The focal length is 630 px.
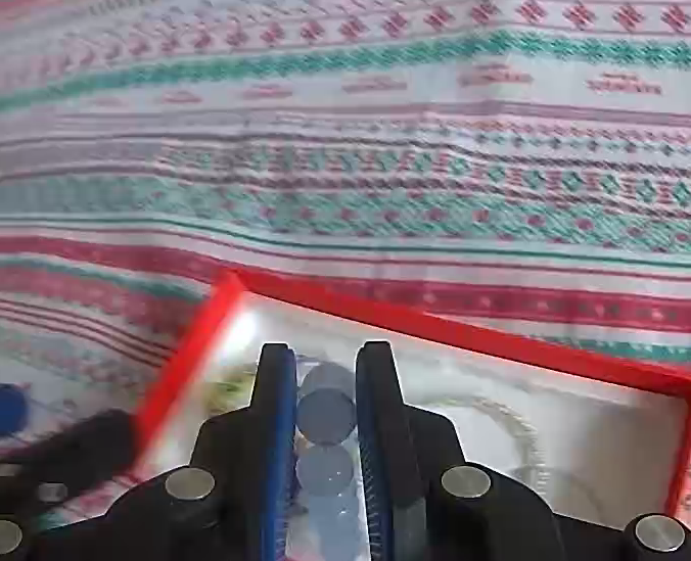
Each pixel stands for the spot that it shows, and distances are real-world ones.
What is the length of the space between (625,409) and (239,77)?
0.32 meters

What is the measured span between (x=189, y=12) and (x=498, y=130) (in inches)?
10.22

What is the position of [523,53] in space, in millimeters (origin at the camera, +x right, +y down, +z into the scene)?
(98, -121, 316)

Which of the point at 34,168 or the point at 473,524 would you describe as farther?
the point at 34,168

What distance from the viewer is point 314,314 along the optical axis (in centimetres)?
23.6

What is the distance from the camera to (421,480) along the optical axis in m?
0.08

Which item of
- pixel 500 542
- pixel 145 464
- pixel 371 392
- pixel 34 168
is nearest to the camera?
pixel 500 542

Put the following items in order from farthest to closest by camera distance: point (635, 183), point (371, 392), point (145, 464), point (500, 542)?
point (635, 183)
point (145, 464)
point (371, 392)
point (500, 542)

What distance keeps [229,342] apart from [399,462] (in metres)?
0.16

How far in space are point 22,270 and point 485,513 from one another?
1.105 feet

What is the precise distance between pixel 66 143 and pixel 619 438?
0.36 metres

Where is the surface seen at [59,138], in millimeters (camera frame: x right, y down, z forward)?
(-195, -93, 391)

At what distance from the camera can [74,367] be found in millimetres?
284

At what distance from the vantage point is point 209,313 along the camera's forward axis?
23.7 cm

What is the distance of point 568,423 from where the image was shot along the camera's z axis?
18.8 centimetres

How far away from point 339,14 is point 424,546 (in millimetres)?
367

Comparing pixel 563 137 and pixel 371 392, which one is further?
pixel 563 137

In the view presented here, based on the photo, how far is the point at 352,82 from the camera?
0.36 metres

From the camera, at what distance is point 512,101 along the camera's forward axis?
0.31 m

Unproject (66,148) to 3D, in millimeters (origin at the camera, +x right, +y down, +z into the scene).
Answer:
(-182, -83, 377)

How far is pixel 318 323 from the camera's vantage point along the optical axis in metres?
0.23

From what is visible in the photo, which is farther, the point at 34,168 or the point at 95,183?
the point at 34,168

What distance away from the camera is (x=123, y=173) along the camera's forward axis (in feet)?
1.14
